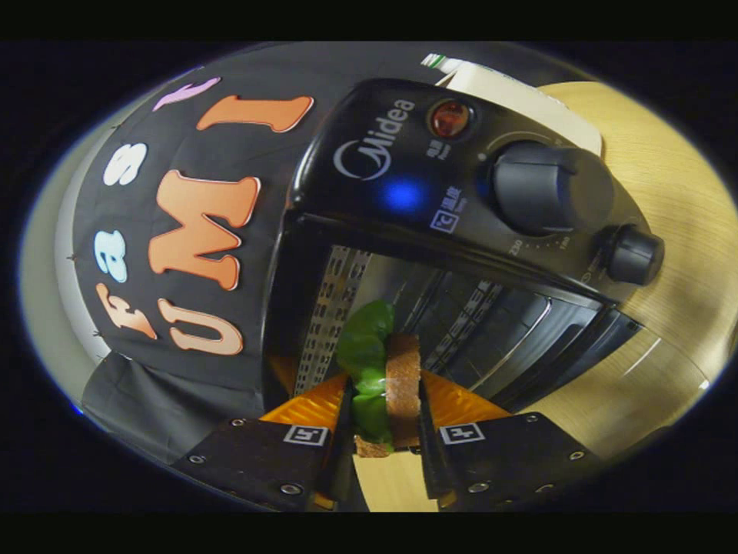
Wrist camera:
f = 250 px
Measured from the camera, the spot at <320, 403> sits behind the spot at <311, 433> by 3.0 cm.
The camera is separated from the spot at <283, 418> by 8.3 cm.
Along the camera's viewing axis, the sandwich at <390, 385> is 10.2 cm out.
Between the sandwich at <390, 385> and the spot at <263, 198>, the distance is 49.8 cm.
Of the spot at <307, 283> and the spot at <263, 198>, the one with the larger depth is the spot at <263, 198>.
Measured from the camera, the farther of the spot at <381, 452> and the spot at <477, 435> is the spot at <381, 452>.
